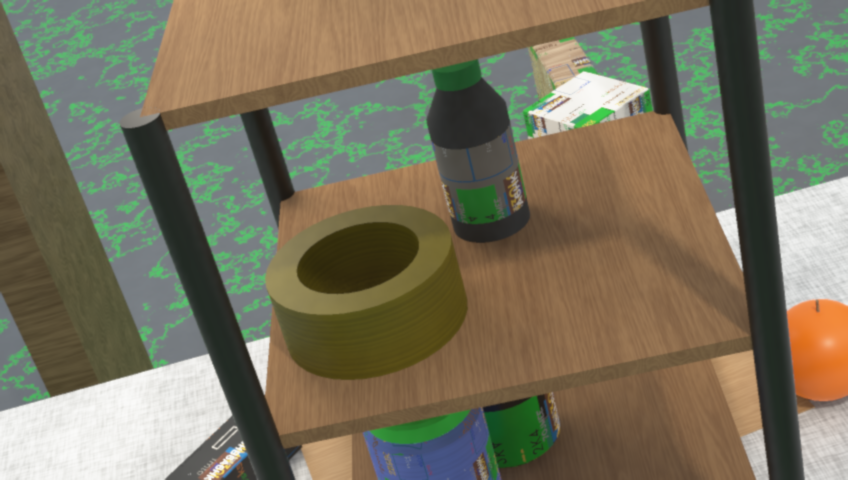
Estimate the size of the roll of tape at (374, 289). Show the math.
Actual size ≈ 11.1 cm
Opposite edges: (278, 322), (457, 262)
Apparent size = √((457 - 278)² + (322 - 262)²) = 189 px
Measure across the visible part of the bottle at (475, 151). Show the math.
Actual size ≈ 5.1 cm
Opposite edges: (436, 161), (514, 143)
Apparent size = √((514 - 436)² + (161 - 143)²) = 80 px
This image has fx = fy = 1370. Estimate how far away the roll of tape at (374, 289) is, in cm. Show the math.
Distance from the camera = focal length · actual size / apparent size = 1370 · 11.1 / 189 = 80.5 cm
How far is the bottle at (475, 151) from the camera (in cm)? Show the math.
Distance from the camera = focal length · actual size / apparent size = 1370 · 5.1 / 80 = 87.3 cm
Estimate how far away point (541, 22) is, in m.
0.653
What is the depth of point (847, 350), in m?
0.975
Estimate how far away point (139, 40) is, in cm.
450.7
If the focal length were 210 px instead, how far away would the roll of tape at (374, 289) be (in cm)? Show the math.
Distance from the camera = focal length · actual size / apparent size = 210 · 11.1 / 189 = 12.3 cm
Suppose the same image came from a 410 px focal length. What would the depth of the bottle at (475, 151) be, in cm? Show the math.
Distance from the camera = focal length · actual size / apparent size = 410 · 5.1 / 80 = 26.1 cm
